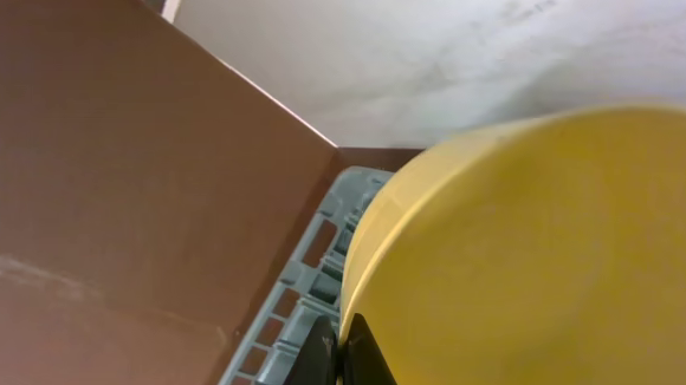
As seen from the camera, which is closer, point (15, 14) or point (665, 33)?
point (665, 33)

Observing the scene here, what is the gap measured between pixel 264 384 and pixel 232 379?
0.136 ft

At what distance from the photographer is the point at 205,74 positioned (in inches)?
24.88

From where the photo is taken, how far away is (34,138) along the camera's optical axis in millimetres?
527

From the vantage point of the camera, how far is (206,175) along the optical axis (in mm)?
646

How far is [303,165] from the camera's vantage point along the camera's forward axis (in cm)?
73.4

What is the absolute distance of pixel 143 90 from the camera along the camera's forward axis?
1.928ft

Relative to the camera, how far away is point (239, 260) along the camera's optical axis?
686 mm

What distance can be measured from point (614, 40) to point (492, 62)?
0.291 feet

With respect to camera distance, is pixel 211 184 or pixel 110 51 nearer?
pixel 110 51

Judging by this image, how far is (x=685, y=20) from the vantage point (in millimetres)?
203

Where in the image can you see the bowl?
[534,258]

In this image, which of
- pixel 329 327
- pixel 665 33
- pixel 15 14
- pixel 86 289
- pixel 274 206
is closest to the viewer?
pixel 329 327

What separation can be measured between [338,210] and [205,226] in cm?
28.3

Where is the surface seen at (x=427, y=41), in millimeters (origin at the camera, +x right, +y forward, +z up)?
(72, 329, 129)

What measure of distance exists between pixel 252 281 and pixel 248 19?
1.461 ft

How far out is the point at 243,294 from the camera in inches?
27.36

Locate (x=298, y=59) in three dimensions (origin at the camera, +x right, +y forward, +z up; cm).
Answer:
(-5.7, 49.4, 17.0)
